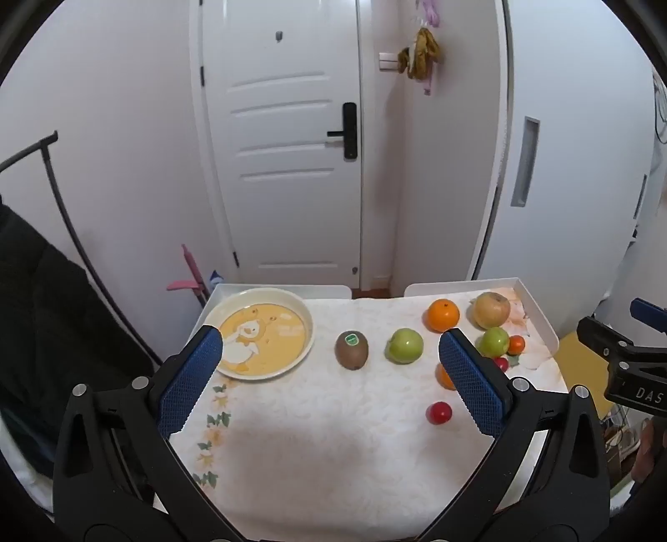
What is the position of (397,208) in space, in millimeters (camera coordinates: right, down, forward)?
(337, -241, 1288)

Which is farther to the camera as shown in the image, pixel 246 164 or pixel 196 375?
pixel 246 164

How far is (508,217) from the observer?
1.497ft

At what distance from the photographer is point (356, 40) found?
2.702 feet

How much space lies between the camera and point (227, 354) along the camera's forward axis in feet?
1.227

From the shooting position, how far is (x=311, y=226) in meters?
1.360

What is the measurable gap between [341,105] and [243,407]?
114.6cm

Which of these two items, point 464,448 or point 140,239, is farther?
point 140,239

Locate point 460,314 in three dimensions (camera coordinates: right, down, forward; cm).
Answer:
(24.3, 11.3, 43.3)

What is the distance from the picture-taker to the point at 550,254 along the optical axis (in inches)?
19.87

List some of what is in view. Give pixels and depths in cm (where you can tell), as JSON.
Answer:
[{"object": "kiwi", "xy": [351, 350], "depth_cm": 35.3}, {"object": "cream plate", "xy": [298, 311], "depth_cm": 44.8}, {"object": "white door", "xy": [288, 146], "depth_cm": 112.1}, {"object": "black rack", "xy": [60, 201]}]

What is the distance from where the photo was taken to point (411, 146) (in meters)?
0.943

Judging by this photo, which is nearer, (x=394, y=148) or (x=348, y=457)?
(x=348, y=457)

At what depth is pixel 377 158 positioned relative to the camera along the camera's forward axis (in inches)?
44.95

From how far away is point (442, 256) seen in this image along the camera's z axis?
708 millimetres

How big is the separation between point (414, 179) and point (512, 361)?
0.793m

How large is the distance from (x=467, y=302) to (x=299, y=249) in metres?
1.095

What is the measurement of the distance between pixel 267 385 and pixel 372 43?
1251mm
